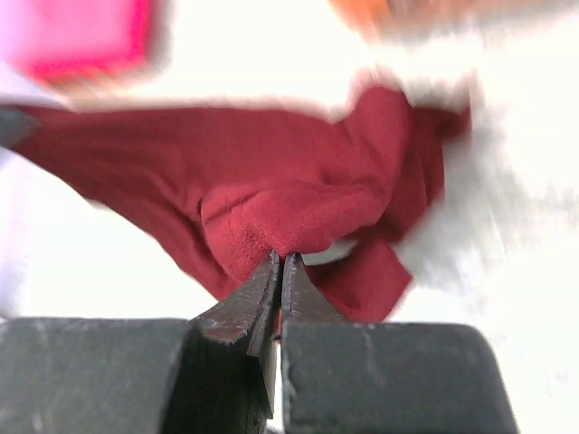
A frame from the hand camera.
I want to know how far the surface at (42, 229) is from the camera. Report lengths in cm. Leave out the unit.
66.0
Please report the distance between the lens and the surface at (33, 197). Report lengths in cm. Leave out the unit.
69.2
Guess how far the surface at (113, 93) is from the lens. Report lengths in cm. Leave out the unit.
61.6
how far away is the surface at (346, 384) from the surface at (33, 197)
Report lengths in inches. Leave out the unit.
33.3
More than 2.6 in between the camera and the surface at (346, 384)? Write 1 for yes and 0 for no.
0
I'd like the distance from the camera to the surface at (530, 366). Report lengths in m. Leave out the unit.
0.295
